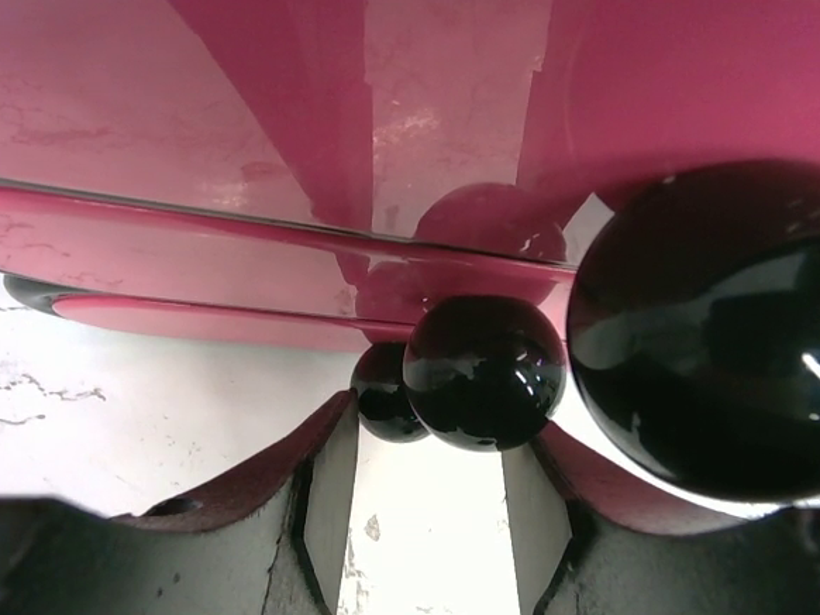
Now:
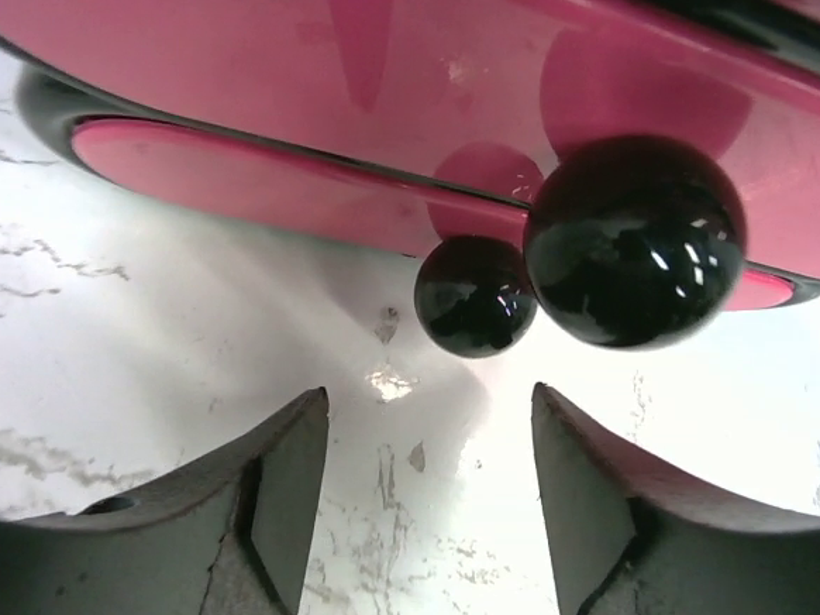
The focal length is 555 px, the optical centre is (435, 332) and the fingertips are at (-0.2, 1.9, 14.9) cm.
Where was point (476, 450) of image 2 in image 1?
[425, 516]
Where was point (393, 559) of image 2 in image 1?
out of view
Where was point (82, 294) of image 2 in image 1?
[65, 416]
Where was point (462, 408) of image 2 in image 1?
[408, 481]
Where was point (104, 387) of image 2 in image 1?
[89, 495]
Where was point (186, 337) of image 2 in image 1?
[159, 443]
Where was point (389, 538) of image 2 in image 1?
[352, 603]
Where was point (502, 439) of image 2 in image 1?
[447, 504]
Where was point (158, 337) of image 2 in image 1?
[134, 446]
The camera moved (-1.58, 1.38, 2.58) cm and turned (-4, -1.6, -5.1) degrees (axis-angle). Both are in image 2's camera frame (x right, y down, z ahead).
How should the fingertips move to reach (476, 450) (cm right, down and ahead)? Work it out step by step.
Same point in image 1: (425, 516)
Lens distortion: small
With the camera's turn undone = (425, 516) rotated by (4, 1.6, 5.1) degrees = (426, 473)
Parallax in x = 426 − 476 = -50 px
Pixels from centre = 426 − 435 = -9 px
Depth = (focal length × move right − pixels from centre × move ahead) ÷ parallax = (555 × (-1.58) − (-9) × 2.58) ÷ (-50) = (-876.9 − (-23.22)) ÷ (-50) = -853.68 ÷ (-50) = 17.1 cm
Right of the camera = (x − centre x) × depth ÷ focal length = (476 − 435) × 17.1 ÷ 555 = 1.3 cm
Down from the camera = (y − centre y) × depth ÷ focal length = (450 − 332) × 17.1 ÷ 555 = 3.6 cm
From the fingertips = (right, down, depth) − fingertips = (1.3, 3.6, 17.1) − (-0.2, 1.9, 14.9) = (1.5, 1.7, 2.2) cm
Between the fingers? no
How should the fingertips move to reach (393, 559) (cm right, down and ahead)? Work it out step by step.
Same point in image 1: out of view, so can't triangulate
Depth ≈ 16.2 cm
Right of the camera = (x − centre x) × depth ÷ focal length = (393 − 435) × 16.2 ÷ 555 = -1.2 cm
Down from the camera = (y − centre y) × depth ÷ focal length = (559 − 332) × 16.2 ÷ 555 = 6.6 cm
From the fingertips = (right, down, depth) − fingertips = (-1.2, 6.6, 16.2) − (-0.2, 1.9, 14.9) = (-1.0, 4.7, 1.3) cm
Between the fingers? no
